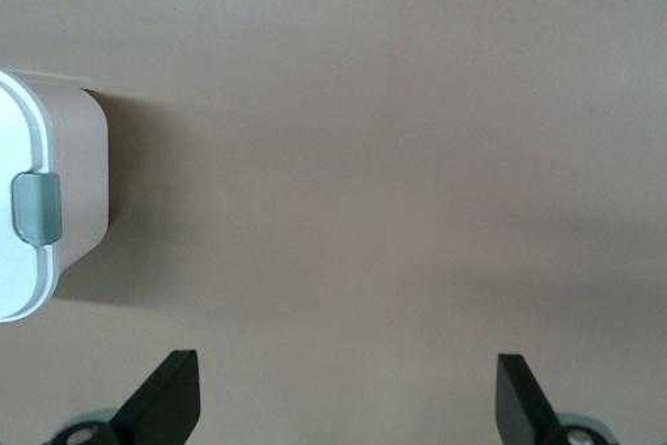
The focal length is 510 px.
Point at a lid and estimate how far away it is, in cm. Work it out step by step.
Location: (12, 183)
Edge pixels: (13, 76), (13, 318)
Apparent size = 318 − 76 = 242 px
Physical size ≈ 21.7 cm
Distance = focal length × physical size / apparent size = 510 × 21.7 / 242 = 45.7 cm
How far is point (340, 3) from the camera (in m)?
0.539
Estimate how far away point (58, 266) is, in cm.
46.9
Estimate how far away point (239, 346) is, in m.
0.632
